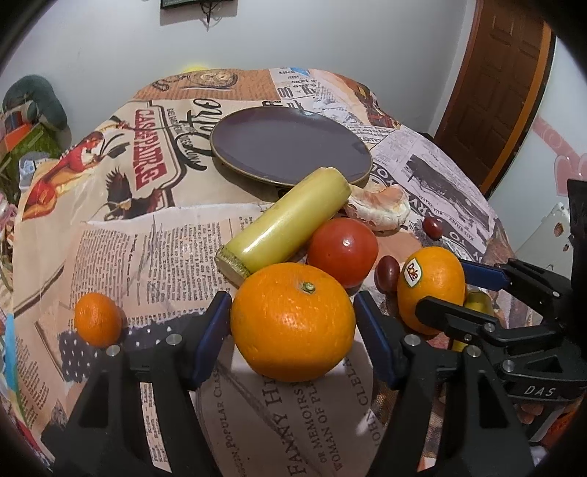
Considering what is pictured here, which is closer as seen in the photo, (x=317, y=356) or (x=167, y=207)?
(x=317, y=356)

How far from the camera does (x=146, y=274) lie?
0.140 meters

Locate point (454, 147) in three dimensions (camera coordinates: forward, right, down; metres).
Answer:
(1.584, 1.479, -0.829)

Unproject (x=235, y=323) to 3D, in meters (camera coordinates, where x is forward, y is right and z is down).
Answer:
(0.099, -0.028, 0.041)

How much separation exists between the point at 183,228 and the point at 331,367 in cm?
15.0

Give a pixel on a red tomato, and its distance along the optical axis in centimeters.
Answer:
[343,250], 13.7 centimeters

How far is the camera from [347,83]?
1.677 ft

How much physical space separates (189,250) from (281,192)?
0.337ft

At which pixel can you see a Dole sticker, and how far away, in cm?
(413, 273), 13.0 cm

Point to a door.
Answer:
[495, 81]

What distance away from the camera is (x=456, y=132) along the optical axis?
1.497 m

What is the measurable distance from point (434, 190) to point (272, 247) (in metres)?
0.261

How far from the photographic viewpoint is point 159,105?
0.326 meters

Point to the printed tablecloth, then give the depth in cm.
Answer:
(147, 257), 14.9 cm

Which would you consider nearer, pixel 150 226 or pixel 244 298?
pixel 244 298

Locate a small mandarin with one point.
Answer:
(97, 319)

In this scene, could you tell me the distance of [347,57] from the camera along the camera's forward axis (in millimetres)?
1092

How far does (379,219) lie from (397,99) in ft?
6.070

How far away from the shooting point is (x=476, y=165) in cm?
140.0

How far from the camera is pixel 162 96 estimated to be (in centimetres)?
34.5

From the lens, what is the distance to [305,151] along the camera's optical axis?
26.2 centimetres

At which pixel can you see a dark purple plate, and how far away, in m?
[290,145], 0.264 m

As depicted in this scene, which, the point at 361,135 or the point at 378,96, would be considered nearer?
the point at 361,135
